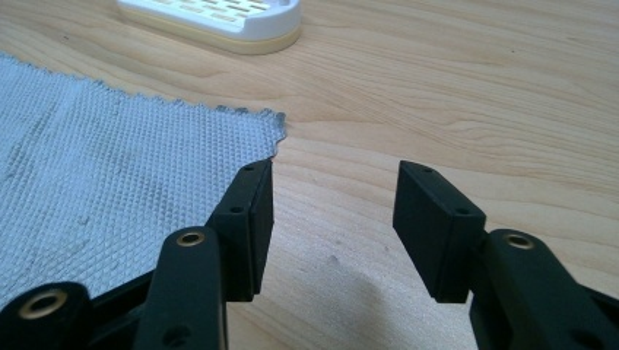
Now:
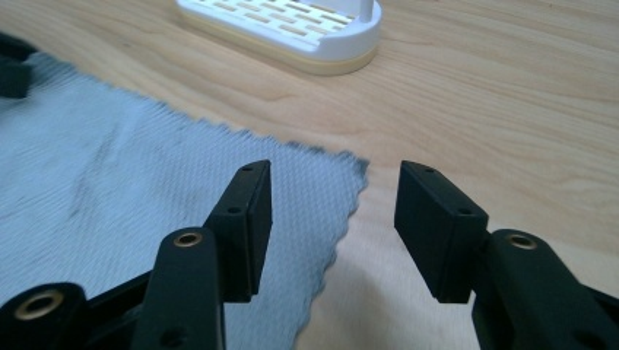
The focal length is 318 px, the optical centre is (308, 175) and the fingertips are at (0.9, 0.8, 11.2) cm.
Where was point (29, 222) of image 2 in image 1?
out of view
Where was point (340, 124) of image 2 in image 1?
[265, 92]
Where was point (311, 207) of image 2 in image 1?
[234, 157]
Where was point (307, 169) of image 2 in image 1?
[233, 128]
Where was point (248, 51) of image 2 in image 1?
[184, 38]
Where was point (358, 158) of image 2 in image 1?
[277, 114]
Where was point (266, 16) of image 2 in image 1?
[200, 7]
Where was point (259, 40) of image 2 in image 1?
[191, 26]
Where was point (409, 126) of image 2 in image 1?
[326, 90]
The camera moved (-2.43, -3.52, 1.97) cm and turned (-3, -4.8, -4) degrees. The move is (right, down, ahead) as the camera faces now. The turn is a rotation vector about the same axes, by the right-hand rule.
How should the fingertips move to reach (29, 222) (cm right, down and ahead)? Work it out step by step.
Same point in image 1: out of view, so can't triangulate
Depth by eye: about 14.6 cm
Right of the camera = (x - centre x) * depth / focal length = (29 - 308) * 14.6 / 318 = -12.8 cm
Down from the camera = (y - centre y) * depth / focal length = (222 - 175) * 14.6 / 318 = 2.2 cm
Offset = (right, down, depth) - fingertips = (-12.8, 2.2, 14.6) - (0.9, 0.8, 11.2) = (-13.7, 1.4, 3.4) cm
Would the fingertips close on that exact spot? no
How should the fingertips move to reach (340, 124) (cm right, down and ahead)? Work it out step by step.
Same point in image 1: (265, 92)
Lens distortion: small
With the camera's turn undone = (265, 92) rotated by (3, 4.8, 4) degrees = (298, 73)
Parallax in y = 73 - 124 = -51 px
Pixels from centre = 73 - 175 = -102 px
Depth = (focal length * move down - pixels from centre * move ahead) / parallax = (318 * (-3.52) - (-102) * 1.97) / (-51) = (-1119.36 - (-200.94)) / (-51) = -918.42 / (-51) = 18.0 cm
Right of the camera = (x - centre x) * depth / focal length = (340 - 308) * 18.0 / 318 = 1.8 cm
Down from the camera = (y - centre y) * depth / focal length = (124 - 175) * 18.0 / 318 = -2.9 cm
Offset = (right, down, depth) - fingertips = (1.8, -2.9, 18.0) - (0.9, 0.8, 11.2) = (0.9, -3.7, 6.8) cm
Would the fingertips close on that exact spot? no
